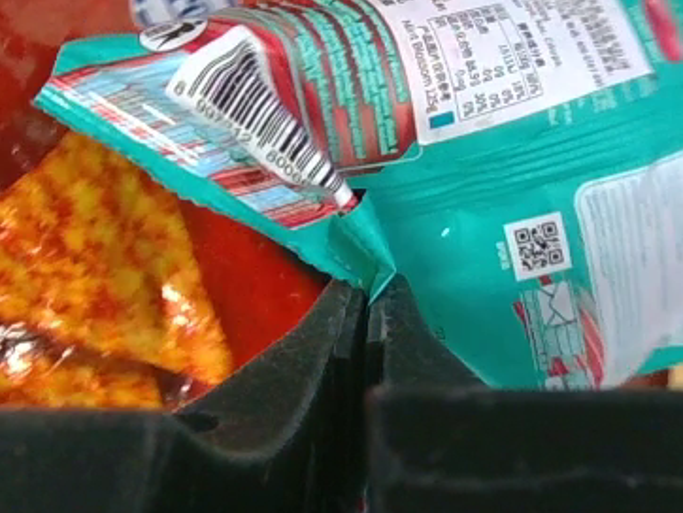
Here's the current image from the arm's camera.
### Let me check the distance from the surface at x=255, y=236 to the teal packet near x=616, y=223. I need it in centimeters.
Around 8.1 centimeters.

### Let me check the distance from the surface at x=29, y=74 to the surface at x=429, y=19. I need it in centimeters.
Around 7.8 centimeters.

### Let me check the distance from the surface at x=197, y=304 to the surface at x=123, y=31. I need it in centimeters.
Around 6.2 centimeters.

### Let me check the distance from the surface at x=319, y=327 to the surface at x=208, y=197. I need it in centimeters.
Around 3.6 centimeters.

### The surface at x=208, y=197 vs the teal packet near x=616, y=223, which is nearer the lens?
Looks like the surface at x=208, y=197.

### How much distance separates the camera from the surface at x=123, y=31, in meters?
0.148 meters.

